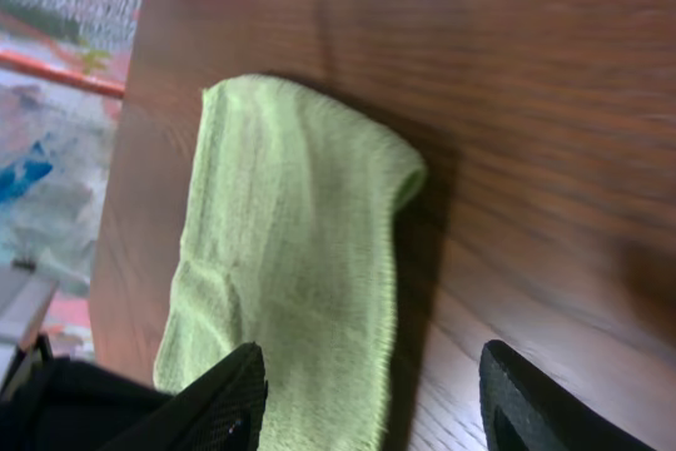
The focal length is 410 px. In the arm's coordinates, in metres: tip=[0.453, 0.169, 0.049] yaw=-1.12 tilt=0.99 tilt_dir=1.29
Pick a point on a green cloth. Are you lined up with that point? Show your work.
Green cloth: pixel (308, 174)
Spot straight below the gripper: (502, 349)
Gap right in the image ≈ -0.113 m
Gap up in the image ≈ 0.083 m
Image right, in the arm's axes = (cos(yaw), sin(yaw)) = (cos(-1.12), sin(-1.12)) = (0.436, -0.900)
Image up, in the arm's axes = (-sin(yaw), cos(yaw)) = (0.900, 0.436)
Move = gap right × image right + gap up × image up = -0.113 × (0.436, -0.900) + 0.083 × (0.900, 0.436) = (0.025, 0.138) m
Goal = tip + move = (0.453, 0.169) + (0.025, 0.138) = (0.478, 0.307) m
Length of the move = √(0.025² + 0.138²) = 0.140 m
Lined up (within 0.02 m)? 0.140 ≥ 0.02, so no
